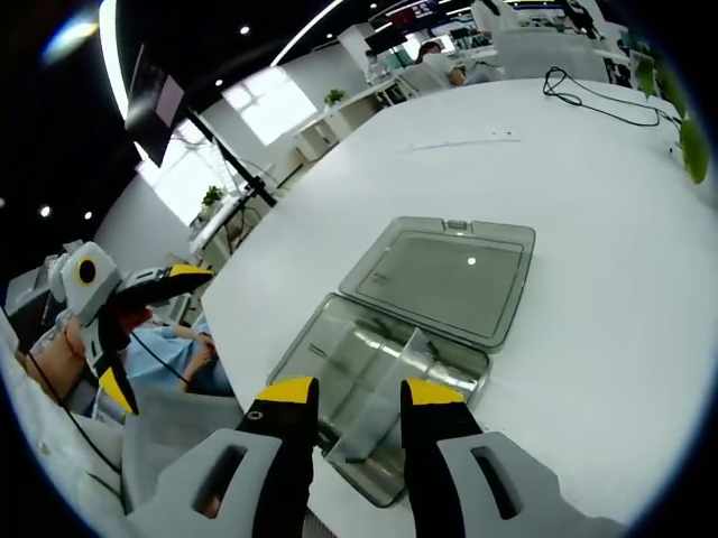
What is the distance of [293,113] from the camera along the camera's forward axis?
4339 millimetres

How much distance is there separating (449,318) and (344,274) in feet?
0.581

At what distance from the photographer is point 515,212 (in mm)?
221

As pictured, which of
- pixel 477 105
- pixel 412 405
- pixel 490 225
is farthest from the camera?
pixel 477 105

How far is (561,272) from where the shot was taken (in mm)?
154

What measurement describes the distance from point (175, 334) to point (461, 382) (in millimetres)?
1256

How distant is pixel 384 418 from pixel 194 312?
3480 millimetres

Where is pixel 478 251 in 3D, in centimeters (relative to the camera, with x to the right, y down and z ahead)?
(10.8, -2.1, 19.6)

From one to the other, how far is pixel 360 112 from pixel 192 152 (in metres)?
3.334

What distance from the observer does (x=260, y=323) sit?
359 mm

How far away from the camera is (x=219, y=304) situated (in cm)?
52.3

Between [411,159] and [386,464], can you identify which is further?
[411,159]

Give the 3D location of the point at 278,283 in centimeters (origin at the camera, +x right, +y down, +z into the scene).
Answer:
(-14.5, 1.6, 40.8)

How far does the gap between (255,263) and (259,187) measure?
52.6 cm

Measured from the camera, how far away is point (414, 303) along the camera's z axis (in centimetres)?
19.6

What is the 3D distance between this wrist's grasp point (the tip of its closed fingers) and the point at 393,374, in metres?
0.026

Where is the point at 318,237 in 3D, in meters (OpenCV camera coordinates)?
(-0.077, -0.069, 0.433)

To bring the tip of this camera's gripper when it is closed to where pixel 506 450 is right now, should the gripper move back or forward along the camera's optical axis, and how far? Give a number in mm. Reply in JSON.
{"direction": "back", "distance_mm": 81}

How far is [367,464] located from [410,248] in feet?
0.690

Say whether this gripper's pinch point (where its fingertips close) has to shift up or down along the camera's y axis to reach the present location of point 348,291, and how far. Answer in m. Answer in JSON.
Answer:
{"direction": "up", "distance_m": 0.044}

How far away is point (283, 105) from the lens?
163.69 inches

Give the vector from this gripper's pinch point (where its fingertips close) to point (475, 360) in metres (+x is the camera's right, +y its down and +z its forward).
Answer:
(0.067, -0.009, 0.002)

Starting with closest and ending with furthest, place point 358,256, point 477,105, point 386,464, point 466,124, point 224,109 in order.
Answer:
point 386,464 → point 358,256 → point 466,124 → point 477,105 → point 224,109

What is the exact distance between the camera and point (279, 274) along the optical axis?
427mm

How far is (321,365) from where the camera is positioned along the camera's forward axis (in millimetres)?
236

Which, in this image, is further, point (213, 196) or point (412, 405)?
point (213, 196)
